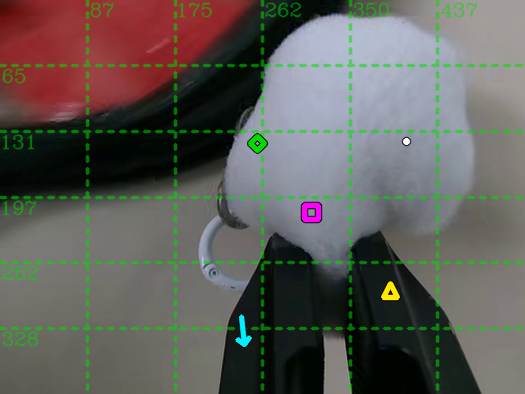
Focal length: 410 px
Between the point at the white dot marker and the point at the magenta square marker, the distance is 2.1 cm.
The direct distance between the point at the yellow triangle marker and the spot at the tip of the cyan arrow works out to 2.5 cm.
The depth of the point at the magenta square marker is 7.0 cm.
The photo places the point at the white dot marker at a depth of 7.0 cm.
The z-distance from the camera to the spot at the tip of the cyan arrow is 6.4 cm.
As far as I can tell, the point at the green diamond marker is 7.7 cm from the camera.
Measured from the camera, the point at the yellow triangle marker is 6.5 cm away.
